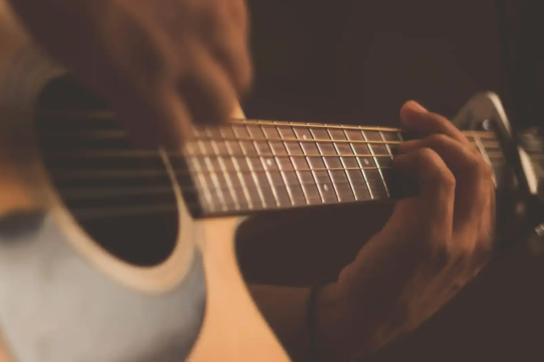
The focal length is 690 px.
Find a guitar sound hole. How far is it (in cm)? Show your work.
Location: (106, 176)
Opposite edges: (45, 88), (164, 259)
Size in the image = √((164 - 45)² + (259 - 88)²) = 208 px
True size ≈ 10.8 cm
Distance from the camera = focal length · true size / size in the image = 690 · 10.8 / 208 = 35.8 cm
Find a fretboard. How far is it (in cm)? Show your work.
Location: (296, 165)
Opposite edges: (176, 171), (499, 156)
Size in the image = √((499 - 176)² + (171 - 156)²) = 323 px
True size ≈ 20.5 cm
Distance from the camera = focal length · true size / size in the image = 690 · 20.5 / 323 = 43.8 cm
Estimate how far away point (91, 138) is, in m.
0.36
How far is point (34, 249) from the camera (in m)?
0.31
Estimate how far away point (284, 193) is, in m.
0.43
